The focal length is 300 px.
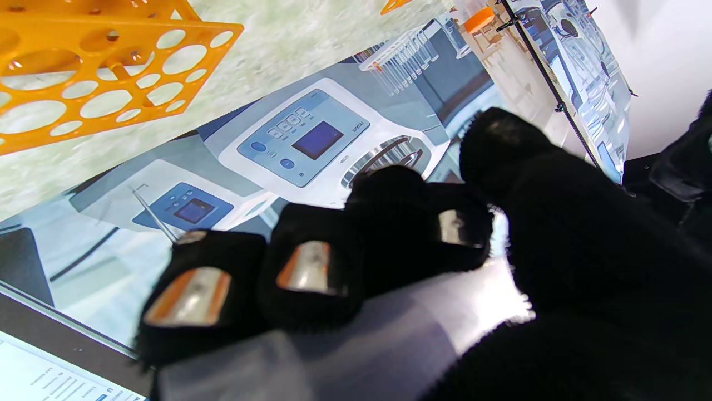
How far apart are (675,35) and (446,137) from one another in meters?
3.298

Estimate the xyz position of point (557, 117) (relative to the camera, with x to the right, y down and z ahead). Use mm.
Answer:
(1750, -718, 2598)

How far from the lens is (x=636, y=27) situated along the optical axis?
284.9 cm

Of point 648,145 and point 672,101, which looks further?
point 648,145

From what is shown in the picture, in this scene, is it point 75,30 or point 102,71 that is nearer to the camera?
point 75,30

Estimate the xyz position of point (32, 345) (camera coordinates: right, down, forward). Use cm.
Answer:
(-44.3, 19.9, 40.9)

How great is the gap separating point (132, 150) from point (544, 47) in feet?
5.582

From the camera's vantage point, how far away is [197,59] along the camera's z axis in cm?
19.6

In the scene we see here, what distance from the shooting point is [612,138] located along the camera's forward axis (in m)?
1.720

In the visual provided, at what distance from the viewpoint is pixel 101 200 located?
1.610 ft

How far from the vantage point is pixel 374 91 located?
94.8 centimetres

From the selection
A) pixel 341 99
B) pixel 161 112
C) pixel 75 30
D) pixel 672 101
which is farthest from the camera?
pixel 672 101

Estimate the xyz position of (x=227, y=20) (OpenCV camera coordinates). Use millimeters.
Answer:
(-116, -166, 277)

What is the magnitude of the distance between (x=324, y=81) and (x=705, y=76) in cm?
383.0

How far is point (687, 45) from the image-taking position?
2.659 m

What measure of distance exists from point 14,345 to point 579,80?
88.32 inches

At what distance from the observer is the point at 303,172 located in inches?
27.54

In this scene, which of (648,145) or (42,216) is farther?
(648,145)

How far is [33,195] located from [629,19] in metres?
4.277

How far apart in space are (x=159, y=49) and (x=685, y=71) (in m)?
4.249

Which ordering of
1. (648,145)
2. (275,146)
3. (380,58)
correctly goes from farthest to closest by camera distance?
(648,145), (380,58), (275,146)

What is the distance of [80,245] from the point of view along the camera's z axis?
0.461 metres

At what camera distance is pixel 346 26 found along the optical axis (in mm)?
480
